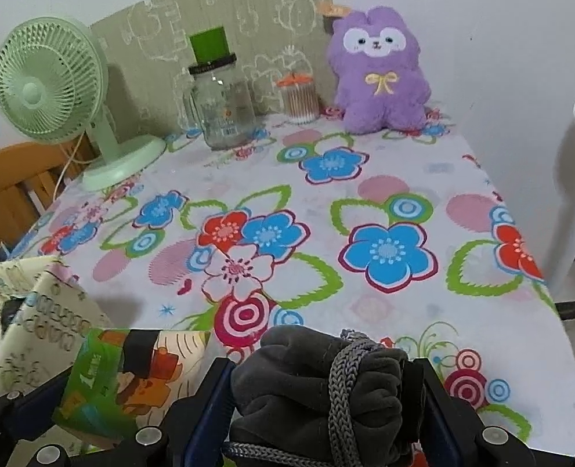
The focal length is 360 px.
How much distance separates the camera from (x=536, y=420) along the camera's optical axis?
149mm

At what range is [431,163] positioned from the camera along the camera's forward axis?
1.288 feet

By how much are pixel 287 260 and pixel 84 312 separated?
0.173 meters

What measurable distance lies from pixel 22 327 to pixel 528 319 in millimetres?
337

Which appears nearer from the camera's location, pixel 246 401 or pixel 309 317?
pixel 246 401

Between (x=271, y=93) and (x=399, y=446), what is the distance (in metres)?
0.627

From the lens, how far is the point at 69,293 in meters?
0.215

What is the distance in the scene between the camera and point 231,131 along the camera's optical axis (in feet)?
1.707

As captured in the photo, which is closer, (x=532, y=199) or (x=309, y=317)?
(x=309, y=317)

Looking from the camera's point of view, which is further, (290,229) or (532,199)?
(532,199)

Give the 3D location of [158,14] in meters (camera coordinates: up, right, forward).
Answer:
(0.407, -0.243, 0.539)

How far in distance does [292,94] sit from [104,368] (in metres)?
0.495

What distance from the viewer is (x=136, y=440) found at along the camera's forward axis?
0.071 metres

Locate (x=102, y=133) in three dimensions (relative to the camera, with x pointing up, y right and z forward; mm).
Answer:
(186, -333, 565)

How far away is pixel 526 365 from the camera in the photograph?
178mm

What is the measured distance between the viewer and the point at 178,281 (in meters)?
0.317

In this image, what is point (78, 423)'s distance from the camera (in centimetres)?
11.6

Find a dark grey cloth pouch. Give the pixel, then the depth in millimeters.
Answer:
(318, 400), 88 millimeters
